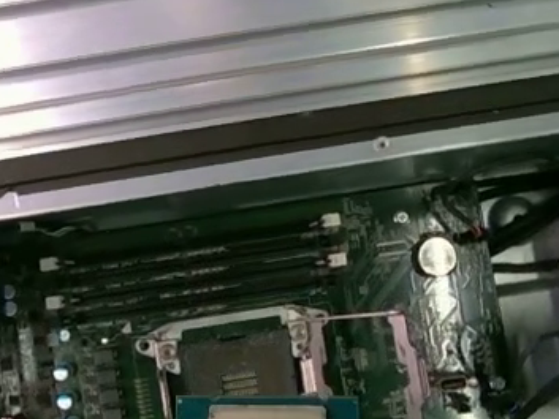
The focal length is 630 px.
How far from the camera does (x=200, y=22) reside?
14.76 inches

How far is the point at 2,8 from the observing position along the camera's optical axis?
1.206 ft

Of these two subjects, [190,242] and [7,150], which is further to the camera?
[7,150]

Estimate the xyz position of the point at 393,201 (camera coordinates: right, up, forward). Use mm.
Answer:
(61, 4, 345)

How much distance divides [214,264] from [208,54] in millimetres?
128

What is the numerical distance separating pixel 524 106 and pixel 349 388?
0.187 metres

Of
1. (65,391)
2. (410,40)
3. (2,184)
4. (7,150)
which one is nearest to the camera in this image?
(2,184)

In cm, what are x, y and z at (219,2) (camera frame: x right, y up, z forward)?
(-3.6, 12.3, 37.7)

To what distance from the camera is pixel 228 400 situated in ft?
0.495

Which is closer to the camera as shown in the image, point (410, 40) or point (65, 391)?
point (65, 391)

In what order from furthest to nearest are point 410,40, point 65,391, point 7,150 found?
1. point 410,40
2. point 7,150
3. point 65,391

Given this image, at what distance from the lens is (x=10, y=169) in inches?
7.28

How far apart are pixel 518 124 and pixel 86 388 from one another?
0.807 ft

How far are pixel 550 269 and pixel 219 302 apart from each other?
187 mm

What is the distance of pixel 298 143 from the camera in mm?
193

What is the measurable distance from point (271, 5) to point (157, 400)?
9.33 inches

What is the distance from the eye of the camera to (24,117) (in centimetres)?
36.2

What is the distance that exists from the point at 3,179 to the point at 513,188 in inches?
11.09

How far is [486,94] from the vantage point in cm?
19.8

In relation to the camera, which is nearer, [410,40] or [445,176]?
[445,176]

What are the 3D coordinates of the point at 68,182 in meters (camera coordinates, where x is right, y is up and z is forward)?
(-0.064, 0.008, 0.186)

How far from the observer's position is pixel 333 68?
1.232ft

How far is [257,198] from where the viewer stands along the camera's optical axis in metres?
0.318
